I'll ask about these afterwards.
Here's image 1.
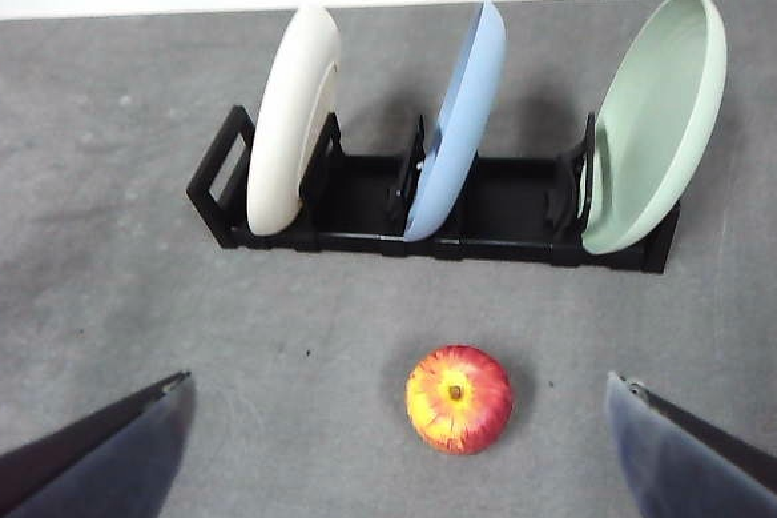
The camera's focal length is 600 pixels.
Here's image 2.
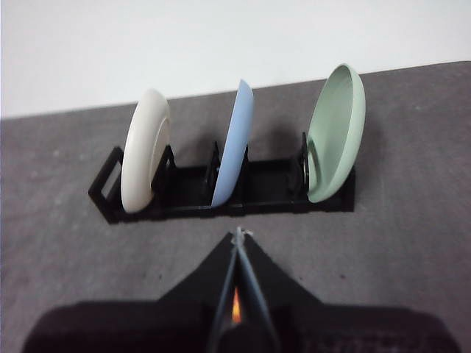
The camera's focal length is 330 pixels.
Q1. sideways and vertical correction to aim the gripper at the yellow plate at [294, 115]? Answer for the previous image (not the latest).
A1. 8.6 centimetres to the left, then 2.1 centimetres up.

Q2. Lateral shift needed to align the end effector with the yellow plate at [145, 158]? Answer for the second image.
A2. 13.1 centimetres to the left.

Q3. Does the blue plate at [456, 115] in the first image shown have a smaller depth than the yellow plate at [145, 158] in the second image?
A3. Yes.

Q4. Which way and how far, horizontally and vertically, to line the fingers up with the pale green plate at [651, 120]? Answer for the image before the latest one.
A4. 18.9 centimetres to the right, then 1.2 centimetres up.

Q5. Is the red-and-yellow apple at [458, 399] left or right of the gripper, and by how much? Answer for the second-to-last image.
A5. 2.9 centimetres to the right.

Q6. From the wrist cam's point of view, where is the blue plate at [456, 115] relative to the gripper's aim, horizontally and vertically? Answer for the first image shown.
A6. 2.9 centimetres to the right, then 2.6 centimetres up.

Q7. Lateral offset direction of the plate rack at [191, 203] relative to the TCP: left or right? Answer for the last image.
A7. Left.

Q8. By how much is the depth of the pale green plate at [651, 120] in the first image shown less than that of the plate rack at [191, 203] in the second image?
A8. 8.2 centimetres.

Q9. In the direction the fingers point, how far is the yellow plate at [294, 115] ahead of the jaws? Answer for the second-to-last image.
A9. 33.2 centimetres.

